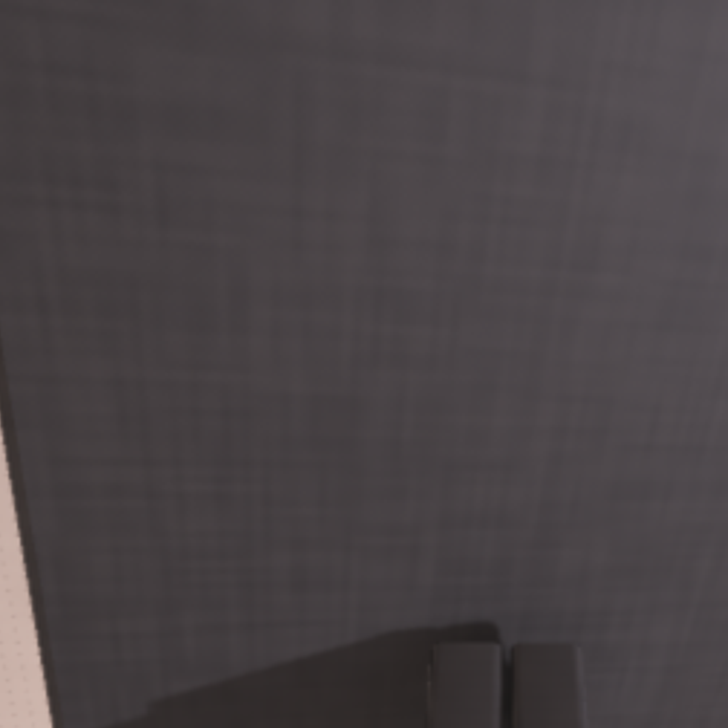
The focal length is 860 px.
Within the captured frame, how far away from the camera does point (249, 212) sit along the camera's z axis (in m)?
0.089

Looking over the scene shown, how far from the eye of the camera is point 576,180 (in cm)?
8.9

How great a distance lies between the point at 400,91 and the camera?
0.086m

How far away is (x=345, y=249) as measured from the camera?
0.091 m

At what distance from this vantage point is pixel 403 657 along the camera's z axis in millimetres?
111

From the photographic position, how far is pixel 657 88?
0.087 meters

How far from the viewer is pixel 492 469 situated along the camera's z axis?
10.1 centimetres
